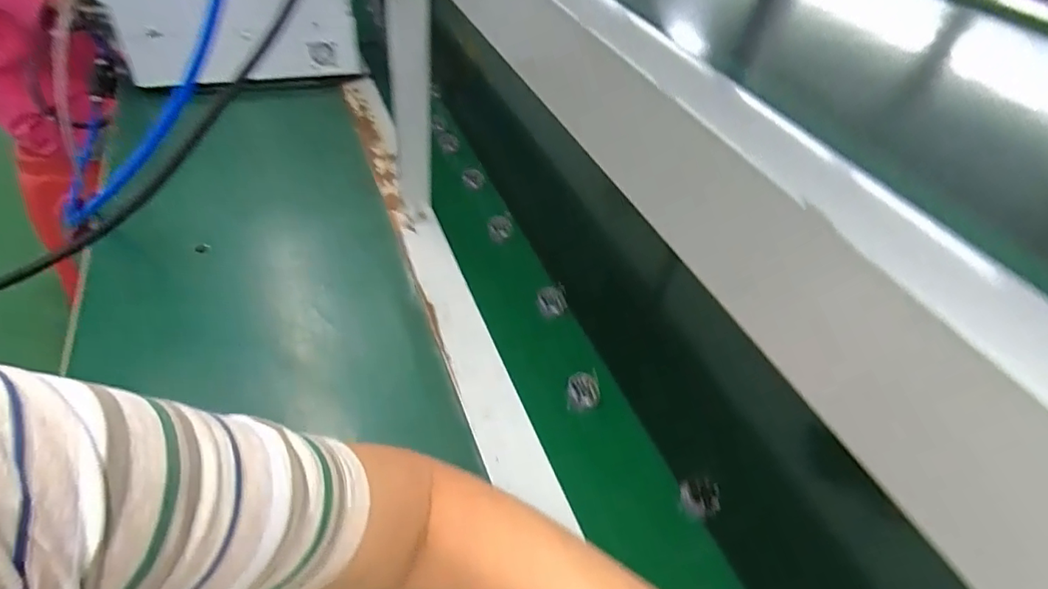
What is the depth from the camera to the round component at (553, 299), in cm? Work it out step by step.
Opposite edges: (548, 285), (556, 317)
Physical span parallel to the image plane ≈ 3.4 cm
Span in the image = sqrt((556 - 548)^2 + (317 - 285)^2) = 33 px
Focal length ≈ 570 px
Distance from the camera = focal length * physical span / span in the image = 570 * 3.4 / 33 = 58.7 cm
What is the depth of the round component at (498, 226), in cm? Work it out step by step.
Opposite edges: (500, 214), (500, 243)
Physical span parallel to the image plane ≈ 3.4 cm
Span in the image = 243 - 214 = 29 px
Distance from the camera = focal length * physical span / span in the image = 570 * 3.4 / 29 = 66.8 cm
